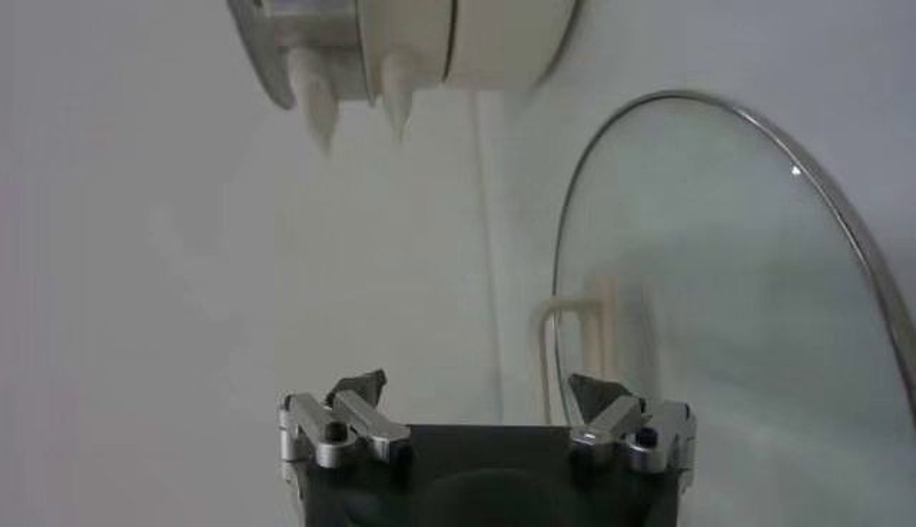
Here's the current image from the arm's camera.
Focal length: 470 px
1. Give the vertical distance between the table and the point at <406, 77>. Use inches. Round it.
5
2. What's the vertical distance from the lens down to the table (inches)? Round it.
6
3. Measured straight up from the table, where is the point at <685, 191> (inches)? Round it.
0
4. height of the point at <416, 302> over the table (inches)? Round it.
4
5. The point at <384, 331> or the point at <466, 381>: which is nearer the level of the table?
point at <466, 381>
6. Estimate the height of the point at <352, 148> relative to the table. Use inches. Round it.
7
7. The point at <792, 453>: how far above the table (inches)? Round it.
0
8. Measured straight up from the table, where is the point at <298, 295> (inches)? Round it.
10
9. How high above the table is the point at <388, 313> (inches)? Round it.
6
